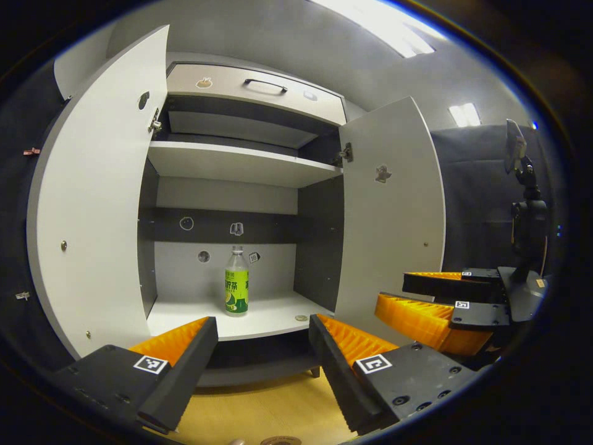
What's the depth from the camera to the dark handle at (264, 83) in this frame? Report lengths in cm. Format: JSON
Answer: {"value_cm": 40.3}
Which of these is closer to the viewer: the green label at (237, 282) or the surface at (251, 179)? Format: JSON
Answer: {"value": "green label at (237, 282)"}
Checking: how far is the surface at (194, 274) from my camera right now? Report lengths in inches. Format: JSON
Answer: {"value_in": 21.6}
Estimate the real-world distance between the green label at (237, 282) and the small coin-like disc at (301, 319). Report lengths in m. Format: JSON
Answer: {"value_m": 0.210}
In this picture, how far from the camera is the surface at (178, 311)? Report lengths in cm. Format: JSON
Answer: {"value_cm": 41.2}
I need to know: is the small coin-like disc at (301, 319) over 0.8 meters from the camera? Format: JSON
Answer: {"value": false}
